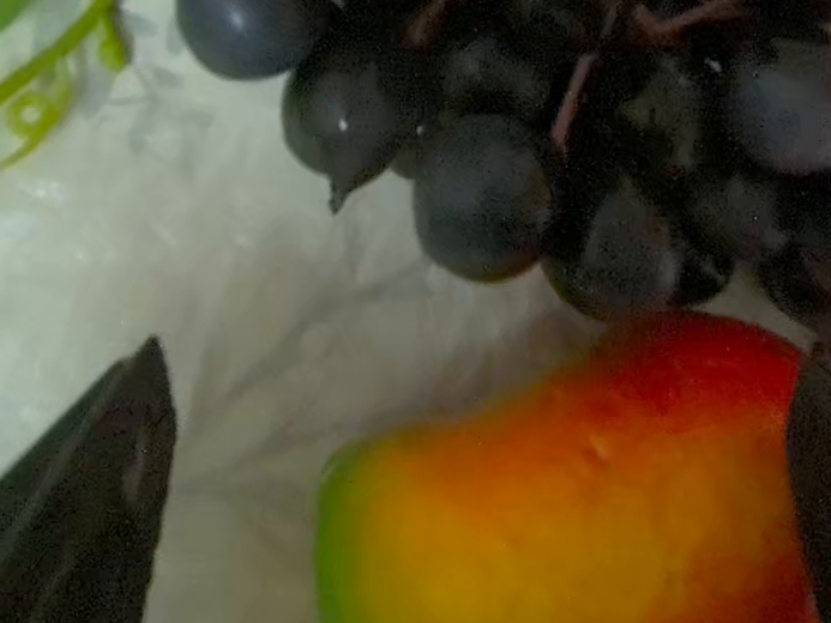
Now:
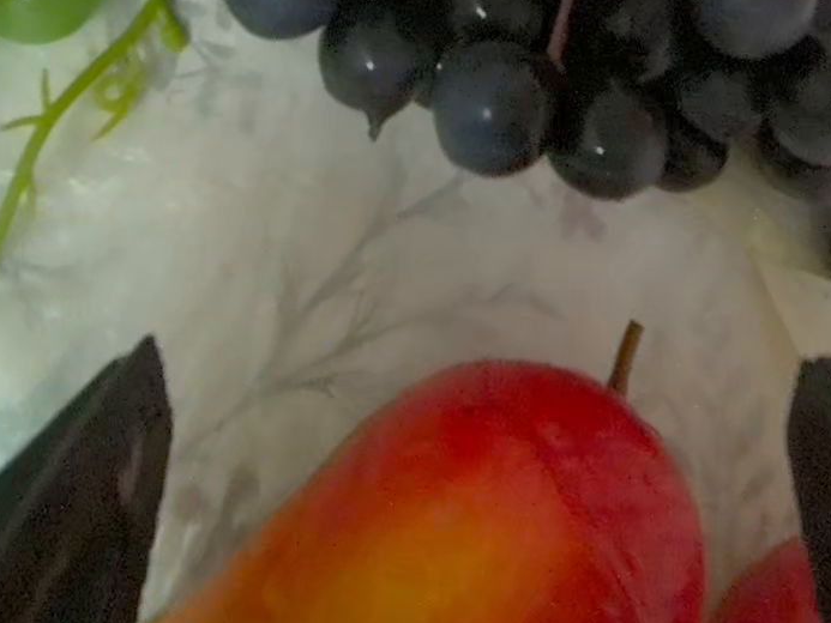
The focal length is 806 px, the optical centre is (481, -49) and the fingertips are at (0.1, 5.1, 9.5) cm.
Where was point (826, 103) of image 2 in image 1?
out of view
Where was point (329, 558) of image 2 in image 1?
out of view
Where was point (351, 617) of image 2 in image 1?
out of view
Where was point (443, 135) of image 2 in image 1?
[420, 219]
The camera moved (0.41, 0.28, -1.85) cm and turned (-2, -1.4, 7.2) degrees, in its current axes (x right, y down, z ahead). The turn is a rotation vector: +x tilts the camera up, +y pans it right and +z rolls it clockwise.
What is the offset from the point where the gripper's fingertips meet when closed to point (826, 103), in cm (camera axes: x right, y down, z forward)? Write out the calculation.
In image 1: out of view, so can't triangulate
Estimated depth ≈ 12.2 cm
Right of the camera = (x − centre x) × depth ÷ focal length = (826 − 481) × 12.2 ÷ 806 = 5.2 cm
Down from the camera = (y − centre y) × depth ÷ focal length = (103 − (-49)) × 12.2 ÷ 806 = 2.3 cm
Offset = (right, down, depth) − fingertips = (5.2, 2.3, 12.2) − (0.1, 5.1, 9.5) = (5.1, -2.8, 2.7) cm
Between the fingers? no
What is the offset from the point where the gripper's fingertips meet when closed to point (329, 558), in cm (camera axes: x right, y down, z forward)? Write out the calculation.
In image 1: out of view, so can't triangulate
Estimated depth ≈ 9.7 cm
Right of the camera ≈ -1.8 cm
Down from the camera ≈ 6.9 cm
Offset = (right, down, depth) − fingertips = (-1.8, 6.9, 9.7) − (0.1, 5.1, 9.5) = (-1.9, 1.8, 0.2) cm
Between the fingers? maybe
